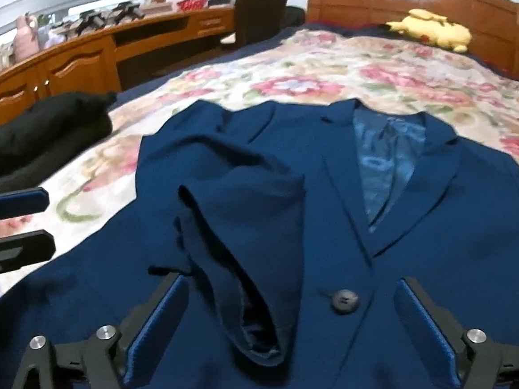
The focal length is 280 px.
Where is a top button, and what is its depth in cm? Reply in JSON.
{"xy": [345, 300], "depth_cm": 16.8}
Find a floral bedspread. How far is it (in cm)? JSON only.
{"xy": [388, 70], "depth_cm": 80.4}
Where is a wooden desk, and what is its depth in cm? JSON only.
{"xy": [76, 61], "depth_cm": 76.0}
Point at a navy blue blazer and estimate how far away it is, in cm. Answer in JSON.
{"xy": [432, 243], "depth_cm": 21.0}
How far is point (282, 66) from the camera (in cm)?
76.0
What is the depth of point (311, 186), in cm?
27.4
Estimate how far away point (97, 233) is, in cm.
21.4
